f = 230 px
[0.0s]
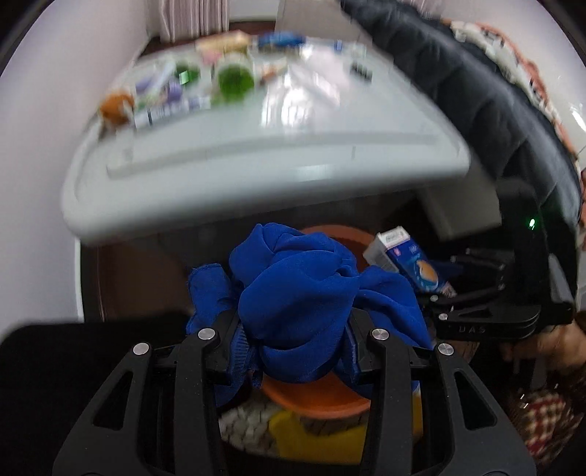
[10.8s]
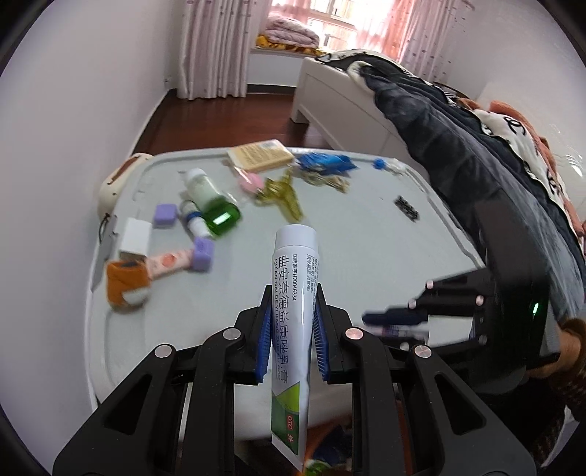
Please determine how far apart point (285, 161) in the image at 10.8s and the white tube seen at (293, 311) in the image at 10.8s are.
approx. 0.331 meters
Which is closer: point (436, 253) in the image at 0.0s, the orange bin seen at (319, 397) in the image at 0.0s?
the orange bin seen at (319, 397) in the image at 0.0s
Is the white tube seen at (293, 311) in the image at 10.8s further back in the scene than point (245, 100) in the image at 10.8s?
nope
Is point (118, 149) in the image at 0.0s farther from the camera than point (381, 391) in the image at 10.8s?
yep
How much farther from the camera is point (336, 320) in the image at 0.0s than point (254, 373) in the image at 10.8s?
0.021 meters
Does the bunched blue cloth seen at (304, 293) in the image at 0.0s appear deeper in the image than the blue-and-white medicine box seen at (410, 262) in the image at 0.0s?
nope
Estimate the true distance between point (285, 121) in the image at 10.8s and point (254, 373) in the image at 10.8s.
approx. 1.562 meters
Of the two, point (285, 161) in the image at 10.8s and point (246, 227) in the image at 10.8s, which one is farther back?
point (285, 161) in the image at 10.8s
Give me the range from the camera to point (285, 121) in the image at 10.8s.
approx. 1.384 meters
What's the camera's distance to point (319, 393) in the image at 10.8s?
approx. 0.182 meters
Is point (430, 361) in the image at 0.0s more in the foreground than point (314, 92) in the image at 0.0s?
yep
